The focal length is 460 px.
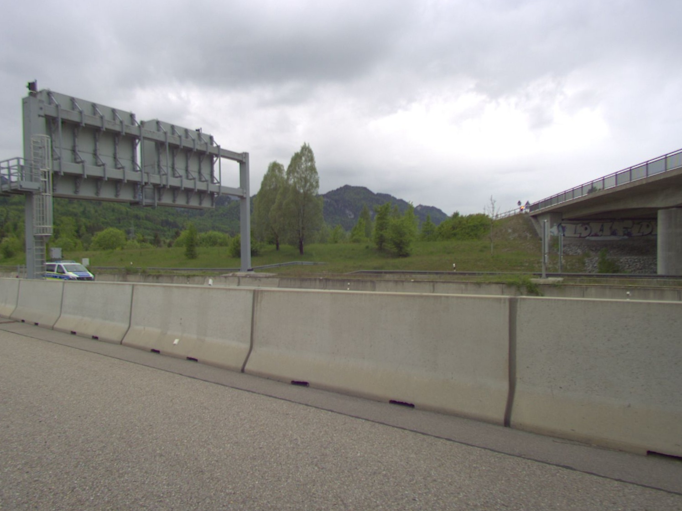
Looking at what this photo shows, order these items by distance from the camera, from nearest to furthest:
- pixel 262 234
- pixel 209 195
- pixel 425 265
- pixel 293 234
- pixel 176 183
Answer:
pixel 176 183, pixel 209 195, pixel 425 265, pixel 293 234, pixel 262 234

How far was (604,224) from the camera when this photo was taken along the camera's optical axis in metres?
58.3

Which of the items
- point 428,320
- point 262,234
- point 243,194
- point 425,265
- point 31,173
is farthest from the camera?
point 262,234

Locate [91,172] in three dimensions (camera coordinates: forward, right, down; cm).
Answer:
(2205, -1261, -411)

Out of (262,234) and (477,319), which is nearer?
(477,319)

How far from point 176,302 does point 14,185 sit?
633 inches

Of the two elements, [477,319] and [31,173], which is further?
[31,173]

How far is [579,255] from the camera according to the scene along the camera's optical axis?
47.7 meters

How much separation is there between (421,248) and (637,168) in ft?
93.1

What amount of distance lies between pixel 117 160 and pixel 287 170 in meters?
38.6

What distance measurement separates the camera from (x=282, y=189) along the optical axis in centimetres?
6139

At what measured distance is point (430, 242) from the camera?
67.3 m

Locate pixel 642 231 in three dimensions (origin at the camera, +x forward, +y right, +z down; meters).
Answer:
(56.55, 35.23, -2.72)

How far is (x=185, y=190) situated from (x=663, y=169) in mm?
33380

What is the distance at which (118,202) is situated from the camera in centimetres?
2516

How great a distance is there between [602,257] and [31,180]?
47190mm

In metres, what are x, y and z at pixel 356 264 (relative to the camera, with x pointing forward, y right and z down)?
(55.17, 1.84, 0.99)

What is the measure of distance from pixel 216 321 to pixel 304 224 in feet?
173

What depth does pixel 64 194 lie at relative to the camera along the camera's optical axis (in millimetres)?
21527

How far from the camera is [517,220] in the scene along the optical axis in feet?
219

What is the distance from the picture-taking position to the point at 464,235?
6675cm

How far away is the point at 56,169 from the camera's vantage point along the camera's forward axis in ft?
67.3

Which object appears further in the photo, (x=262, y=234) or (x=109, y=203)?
(x=262, y=234)
